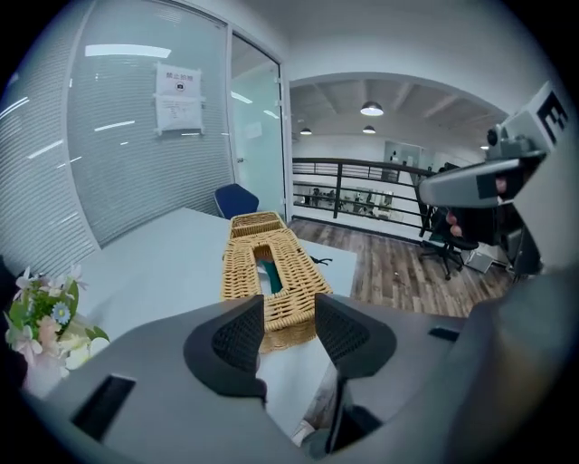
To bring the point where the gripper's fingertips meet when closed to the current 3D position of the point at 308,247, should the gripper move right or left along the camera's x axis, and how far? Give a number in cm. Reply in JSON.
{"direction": "right", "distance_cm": 4.8}

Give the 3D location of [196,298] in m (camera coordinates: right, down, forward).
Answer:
(-0.192, 0.144, 0.238)

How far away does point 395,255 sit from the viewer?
4.672 feet

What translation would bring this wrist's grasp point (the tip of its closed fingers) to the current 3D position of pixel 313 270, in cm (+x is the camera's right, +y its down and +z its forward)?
(2.6, 0.2, 6.9)

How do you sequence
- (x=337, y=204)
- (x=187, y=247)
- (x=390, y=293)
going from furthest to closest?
(x=337, y=204) > (x=390, y=293) > (x=187, y=247)

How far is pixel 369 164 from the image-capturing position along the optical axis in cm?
155.7

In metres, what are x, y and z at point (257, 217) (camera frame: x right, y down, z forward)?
(-0.089, -0.037, 0.386)

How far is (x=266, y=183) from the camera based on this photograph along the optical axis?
6.867ft

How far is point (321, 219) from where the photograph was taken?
7.143 ft

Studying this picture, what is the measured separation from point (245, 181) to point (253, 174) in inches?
8.48

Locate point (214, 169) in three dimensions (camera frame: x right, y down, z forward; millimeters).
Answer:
(-566, -470, 929)

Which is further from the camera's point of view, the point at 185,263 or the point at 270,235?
the point at 185,263

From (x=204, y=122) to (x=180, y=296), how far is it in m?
1.10

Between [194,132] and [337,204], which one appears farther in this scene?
[337,204]

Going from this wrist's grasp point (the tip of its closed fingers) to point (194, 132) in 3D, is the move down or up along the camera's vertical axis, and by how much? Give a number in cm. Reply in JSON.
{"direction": "up", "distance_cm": 70.9}

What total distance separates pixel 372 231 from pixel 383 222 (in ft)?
1.38

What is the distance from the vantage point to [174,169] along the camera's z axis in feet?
2.18

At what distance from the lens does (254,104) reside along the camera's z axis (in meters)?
1.51

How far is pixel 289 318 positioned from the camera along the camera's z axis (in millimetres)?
123

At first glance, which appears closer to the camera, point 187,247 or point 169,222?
point 187,247

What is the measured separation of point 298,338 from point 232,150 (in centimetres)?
128.4

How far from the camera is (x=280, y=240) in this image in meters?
0.24

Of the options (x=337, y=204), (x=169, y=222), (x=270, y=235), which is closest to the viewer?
(x=270, y=235)

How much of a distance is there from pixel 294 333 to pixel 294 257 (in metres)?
0.10

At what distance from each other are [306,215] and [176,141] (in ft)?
6.55

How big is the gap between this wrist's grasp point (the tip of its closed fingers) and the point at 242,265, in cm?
10.7

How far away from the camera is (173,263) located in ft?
1.06
